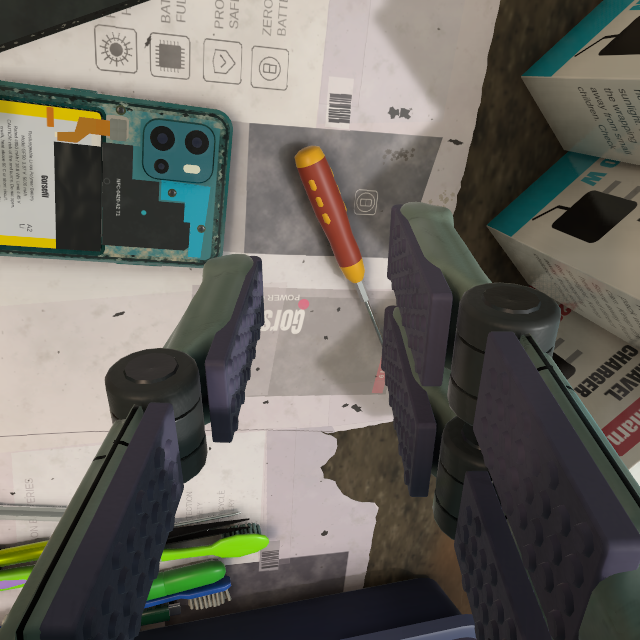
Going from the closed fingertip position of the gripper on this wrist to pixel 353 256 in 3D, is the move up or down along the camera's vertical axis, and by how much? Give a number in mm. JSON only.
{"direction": "up", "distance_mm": 34}

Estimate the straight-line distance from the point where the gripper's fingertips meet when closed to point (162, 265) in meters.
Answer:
0.18

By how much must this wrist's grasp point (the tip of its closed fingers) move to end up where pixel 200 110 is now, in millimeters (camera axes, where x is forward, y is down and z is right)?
(137, -96, -55)

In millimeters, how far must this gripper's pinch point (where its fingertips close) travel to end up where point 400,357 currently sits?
18

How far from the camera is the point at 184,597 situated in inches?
14.60

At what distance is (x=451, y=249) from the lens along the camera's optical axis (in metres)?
0.11

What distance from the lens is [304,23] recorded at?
0.27m

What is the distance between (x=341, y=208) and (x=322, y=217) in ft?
0.03

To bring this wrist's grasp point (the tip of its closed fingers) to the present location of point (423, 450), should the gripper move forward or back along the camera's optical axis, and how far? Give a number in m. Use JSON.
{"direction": "back", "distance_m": 0.022}

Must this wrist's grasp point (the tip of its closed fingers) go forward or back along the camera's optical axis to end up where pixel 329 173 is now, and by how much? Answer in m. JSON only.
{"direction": "forward", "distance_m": 0.156}

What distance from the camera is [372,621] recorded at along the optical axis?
0.38 m

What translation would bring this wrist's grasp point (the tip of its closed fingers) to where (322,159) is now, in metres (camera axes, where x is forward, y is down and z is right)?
(0.152, -0.078, 0.000)

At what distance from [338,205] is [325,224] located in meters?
0.01

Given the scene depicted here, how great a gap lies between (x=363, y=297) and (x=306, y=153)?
85mm

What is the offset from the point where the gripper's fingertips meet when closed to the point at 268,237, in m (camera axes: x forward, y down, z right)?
(0.175, -0.044, -0.028)

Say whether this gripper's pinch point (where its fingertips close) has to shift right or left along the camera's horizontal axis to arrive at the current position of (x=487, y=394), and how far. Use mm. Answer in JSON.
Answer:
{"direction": "right", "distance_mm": 23}

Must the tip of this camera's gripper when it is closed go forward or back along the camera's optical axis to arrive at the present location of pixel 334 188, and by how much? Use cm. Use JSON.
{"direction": "forward", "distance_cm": 15.9}

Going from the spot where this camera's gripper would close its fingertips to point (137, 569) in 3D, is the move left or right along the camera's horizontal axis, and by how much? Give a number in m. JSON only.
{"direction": "left", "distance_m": 0.024}

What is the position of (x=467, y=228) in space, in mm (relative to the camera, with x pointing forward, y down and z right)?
(331, -51, 83)

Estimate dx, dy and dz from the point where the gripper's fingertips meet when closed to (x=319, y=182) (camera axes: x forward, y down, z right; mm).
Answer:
(154, -67, -1)
